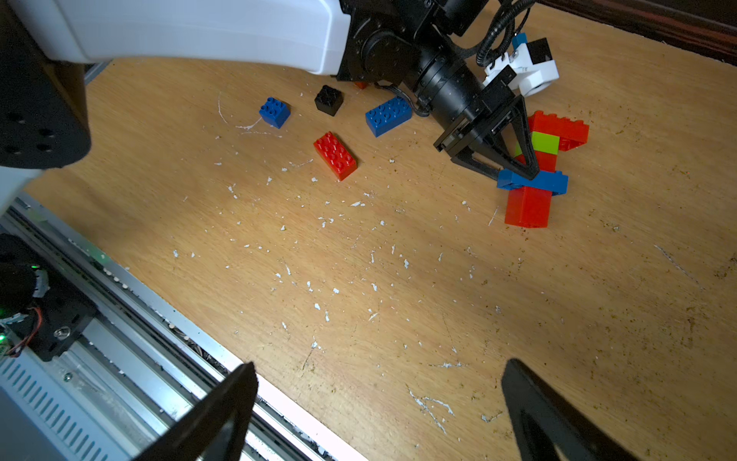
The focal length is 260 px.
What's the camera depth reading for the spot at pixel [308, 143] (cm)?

~39.9 centimeters

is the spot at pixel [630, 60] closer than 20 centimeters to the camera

No

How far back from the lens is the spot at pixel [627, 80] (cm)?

~39.7 centimeters

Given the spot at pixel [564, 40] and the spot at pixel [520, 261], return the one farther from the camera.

The spot at pixel [564, 40]

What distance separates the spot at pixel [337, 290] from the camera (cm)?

~33.1 centimeters

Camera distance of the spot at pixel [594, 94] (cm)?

~39.4 centimeters

